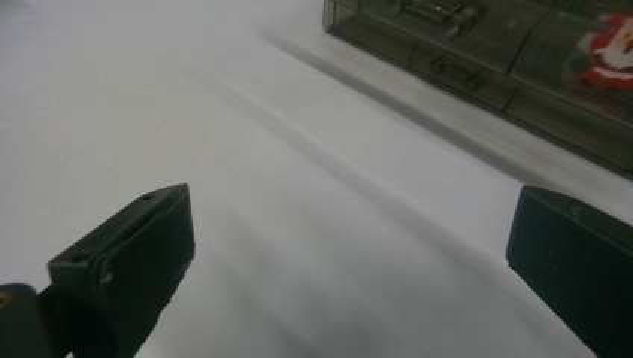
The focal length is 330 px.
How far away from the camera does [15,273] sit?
14.5 cm

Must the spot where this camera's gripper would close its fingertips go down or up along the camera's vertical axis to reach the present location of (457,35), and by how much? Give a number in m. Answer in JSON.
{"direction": "up", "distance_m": 0.062}

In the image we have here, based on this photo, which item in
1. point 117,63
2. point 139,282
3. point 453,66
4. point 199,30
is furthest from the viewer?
point 199,30

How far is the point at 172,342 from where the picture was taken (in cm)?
13.0

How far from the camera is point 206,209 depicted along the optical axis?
16.7 cm

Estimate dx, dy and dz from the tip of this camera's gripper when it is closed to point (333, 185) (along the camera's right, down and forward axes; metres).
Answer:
(0.001, -0.005, 0.064)

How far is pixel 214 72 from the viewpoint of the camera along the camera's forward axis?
0.235 meters

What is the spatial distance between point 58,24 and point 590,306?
0.374m

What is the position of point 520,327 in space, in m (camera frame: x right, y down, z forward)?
(0.086, 0.062, 0.135)

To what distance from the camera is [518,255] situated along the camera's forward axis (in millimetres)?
86

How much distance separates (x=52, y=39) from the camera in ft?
0.842

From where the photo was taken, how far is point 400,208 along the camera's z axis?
16.9 cm

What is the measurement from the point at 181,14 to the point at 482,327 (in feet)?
1.044

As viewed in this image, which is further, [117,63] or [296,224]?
[117,63]

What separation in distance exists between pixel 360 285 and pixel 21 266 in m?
0.155

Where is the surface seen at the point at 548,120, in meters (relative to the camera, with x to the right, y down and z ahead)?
(0.139, -0.036, 0.191)

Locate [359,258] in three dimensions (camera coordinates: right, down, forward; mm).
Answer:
(21, 37, 152)

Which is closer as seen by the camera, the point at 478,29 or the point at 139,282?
the point at 139,282

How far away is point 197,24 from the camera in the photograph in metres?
0.274

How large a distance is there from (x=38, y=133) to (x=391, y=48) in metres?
0.238

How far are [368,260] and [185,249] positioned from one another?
92 mm

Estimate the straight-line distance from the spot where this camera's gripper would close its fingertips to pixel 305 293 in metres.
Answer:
0.053

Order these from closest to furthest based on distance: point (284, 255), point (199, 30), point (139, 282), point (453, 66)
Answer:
point (139, 282), point (284, 255), point (453, 66), point (199, 30)

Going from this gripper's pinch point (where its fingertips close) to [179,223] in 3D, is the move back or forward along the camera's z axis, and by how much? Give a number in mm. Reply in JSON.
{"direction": "back", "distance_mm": 32}

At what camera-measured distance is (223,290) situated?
14.3cm

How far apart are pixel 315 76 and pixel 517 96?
5.12 inches

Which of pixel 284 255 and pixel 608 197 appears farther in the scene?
pixel 608 197
